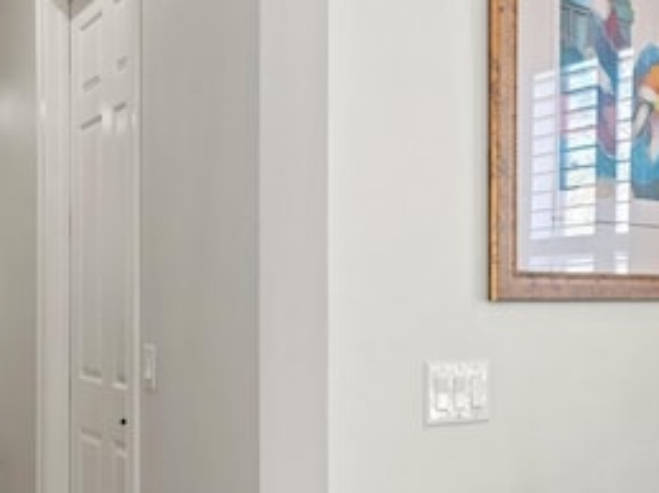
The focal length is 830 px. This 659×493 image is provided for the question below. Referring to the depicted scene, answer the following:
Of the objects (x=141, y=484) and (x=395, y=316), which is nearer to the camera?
(x=395, y=316)

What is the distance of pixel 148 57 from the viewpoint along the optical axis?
2374 mm

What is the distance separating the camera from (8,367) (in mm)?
3532

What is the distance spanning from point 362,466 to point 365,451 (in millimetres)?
27

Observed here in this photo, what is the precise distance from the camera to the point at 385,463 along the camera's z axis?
145 centimetres

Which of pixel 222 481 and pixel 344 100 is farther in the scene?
pixel 222 481

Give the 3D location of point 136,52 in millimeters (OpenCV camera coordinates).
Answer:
(-557, -554, 2441)

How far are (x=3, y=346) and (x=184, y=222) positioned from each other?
1899mm

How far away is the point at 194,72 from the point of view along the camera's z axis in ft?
6.99

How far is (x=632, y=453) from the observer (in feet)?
6.01

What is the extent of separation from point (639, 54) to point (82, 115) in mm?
2003

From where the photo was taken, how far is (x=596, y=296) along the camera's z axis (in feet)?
5.78

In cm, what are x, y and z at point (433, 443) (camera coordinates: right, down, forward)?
(19, 37, 151)

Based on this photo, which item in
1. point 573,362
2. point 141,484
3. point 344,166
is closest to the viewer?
point 344,166

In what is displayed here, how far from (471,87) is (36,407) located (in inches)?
89.9

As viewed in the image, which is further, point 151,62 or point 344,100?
point 151,62

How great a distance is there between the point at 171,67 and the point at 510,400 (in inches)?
49.6

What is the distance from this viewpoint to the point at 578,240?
1.74m

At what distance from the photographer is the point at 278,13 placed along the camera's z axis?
61.9 inches

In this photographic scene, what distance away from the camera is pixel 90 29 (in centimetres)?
307

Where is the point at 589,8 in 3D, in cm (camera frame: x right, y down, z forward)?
(55, -49, 179)

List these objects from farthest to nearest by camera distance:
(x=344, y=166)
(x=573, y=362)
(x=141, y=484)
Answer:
(x=141, y=484) > (x=573, y=362) > (x=344, y=166)

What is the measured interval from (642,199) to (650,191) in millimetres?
33
